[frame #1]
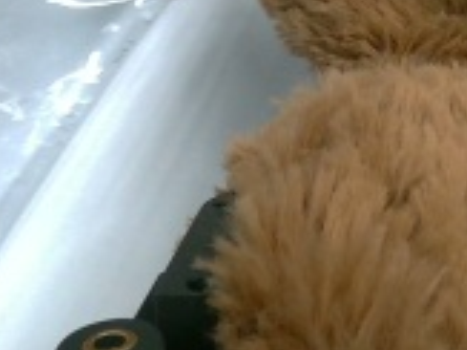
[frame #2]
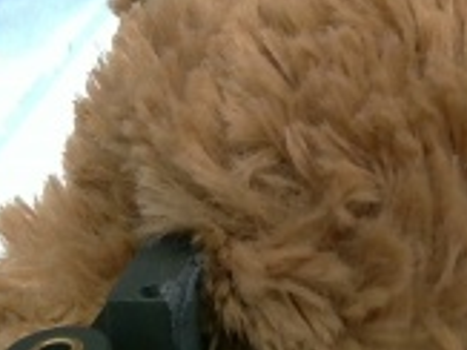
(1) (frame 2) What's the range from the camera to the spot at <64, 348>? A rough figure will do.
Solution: 7 cm.
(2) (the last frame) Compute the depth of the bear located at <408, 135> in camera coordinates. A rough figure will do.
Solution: 7 cm.
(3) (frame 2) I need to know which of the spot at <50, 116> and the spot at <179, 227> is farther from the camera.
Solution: The spot at <50, 116>.
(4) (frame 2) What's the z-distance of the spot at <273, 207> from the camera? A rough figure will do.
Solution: 8 cm.
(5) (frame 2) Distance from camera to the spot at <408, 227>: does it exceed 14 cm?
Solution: No.
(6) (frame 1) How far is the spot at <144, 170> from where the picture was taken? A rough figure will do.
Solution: 24 cm.
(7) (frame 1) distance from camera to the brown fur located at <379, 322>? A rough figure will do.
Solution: 8 cm.
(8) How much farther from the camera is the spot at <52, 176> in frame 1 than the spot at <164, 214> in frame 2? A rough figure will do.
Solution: 16 cm.
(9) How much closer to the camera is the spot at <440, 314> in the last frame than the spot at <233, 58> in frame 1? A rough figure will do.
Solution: 21 cm.
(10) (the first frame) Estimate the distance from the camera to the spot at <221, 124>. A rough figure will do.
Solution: 26 cm.
